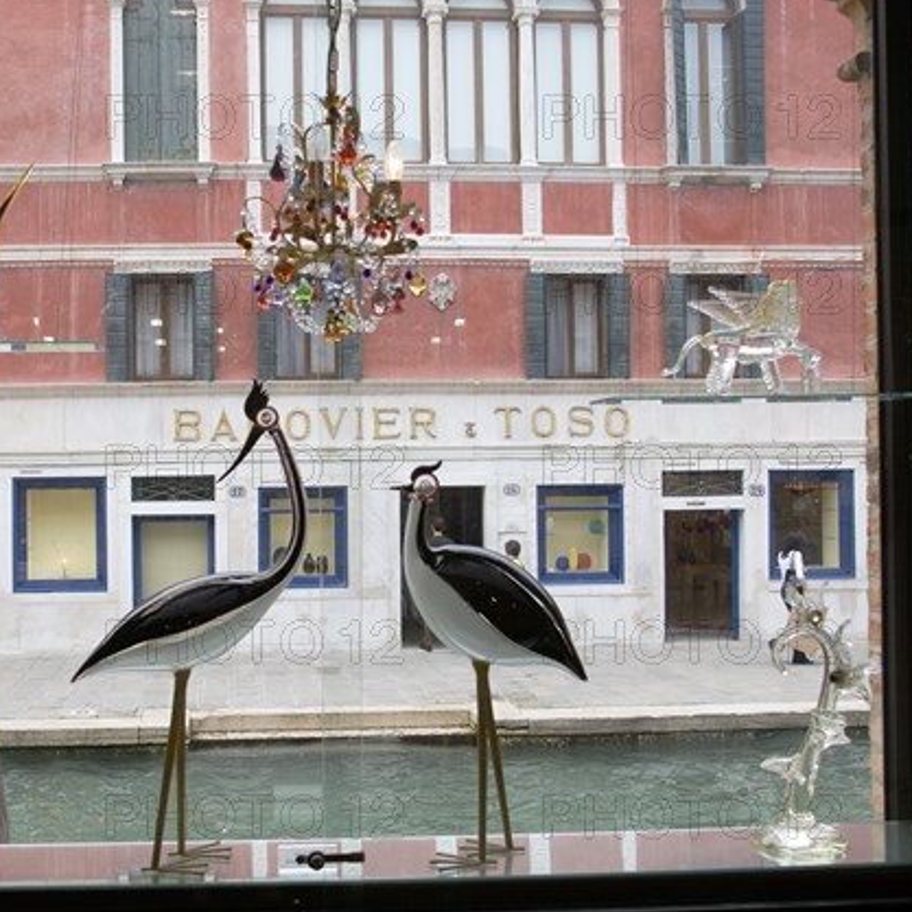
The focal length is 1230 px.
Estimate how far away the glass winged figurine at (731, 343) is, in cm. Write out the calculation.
Endpoints: (662, 372), (819, 371)
True size ≈ 31.3 cm
Size in pixels = √((819 - 662)² + (372 - 371)²) = 157 px
Depth = focal length · true size / size in pixels = 1230 · 31.3 / 157 = 245.2 cm
